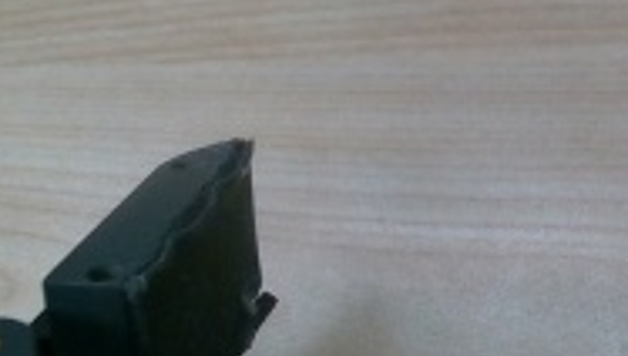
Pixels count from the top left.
depth separation the spot at pixel x=243, y=216 to the spot at pixel x=266, y=183 ... 38 millimeters
the spot at pixel x=327, y=105 depth beyond the spot at pixel x=555, y=206 ... 23 millimeters
the spot at pixel x=337, y=240 distance from lens ... 123 millimeters
greater camera distance (the spot at pixel x=115, y=75, the spot at pixel x=367, y=159) ... The spot at pixel x=115, y=75
real distance the spot at pixel x=337, y=240 to the spot at pixel x=327, y=105 ... 27 millimeters
the spot at pixel x=367, y=159 → the spot at pixel x=555, y=206 length ... 34 millimeters
